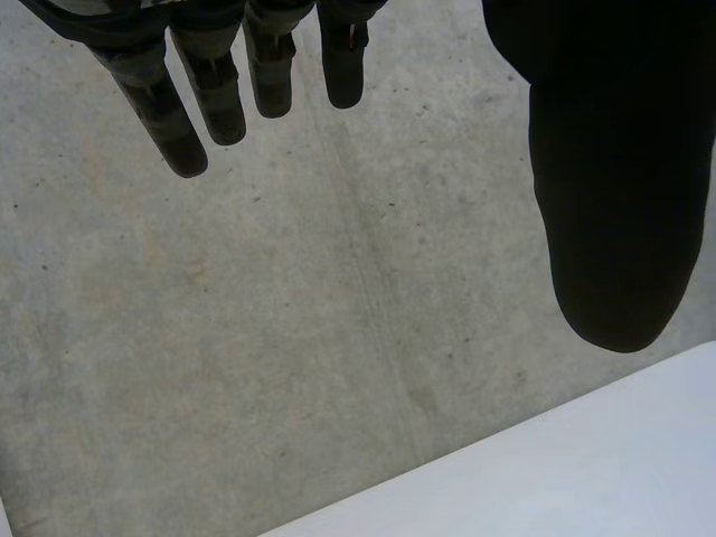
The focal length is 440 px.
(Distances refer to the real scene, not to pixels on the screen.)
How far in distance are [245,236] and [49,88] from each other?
34.3 cm

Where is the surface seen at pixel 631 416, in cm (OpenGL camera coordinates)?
(43.4, -23.1, -69.4)

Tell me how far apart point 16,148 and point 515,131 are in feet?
2.597

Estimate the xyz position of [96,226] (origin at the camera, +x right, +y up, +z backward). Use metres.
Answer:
(-0.378, 0.066, -0.629)

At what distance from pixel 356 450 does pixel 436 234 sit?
1.239ft

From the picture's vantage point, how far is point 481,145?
0.779 meters

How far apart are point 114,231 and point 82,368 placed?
20.0 centimetres

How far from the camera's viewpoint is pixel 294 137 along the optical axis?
2.307ft

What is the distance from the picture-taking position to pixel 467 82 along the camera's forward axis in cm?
78.0

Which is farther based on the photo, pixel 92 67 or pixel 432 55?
pixel 432 55

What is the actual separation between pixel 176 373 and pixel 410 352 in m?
0.363

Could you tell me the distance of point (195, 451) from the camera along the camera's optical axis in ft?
2.108

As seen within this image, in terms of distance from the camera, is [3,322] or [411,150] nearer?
[3,322]

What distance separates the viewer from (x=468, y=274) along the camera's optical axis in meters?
0.758

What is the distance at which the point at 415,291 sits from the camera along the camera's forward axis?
73.5cm

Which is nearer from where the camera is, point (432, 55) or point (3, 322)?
point (3, 322)

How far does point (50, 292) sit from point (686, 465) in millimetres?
890

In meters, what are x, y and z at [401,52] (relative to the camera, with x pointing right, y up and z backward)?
(0.072, 0.380, -0.754)

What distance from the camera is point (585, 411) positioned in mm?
742

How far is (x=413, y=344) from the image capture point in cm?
72.8

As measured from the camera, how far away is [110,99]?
640mm
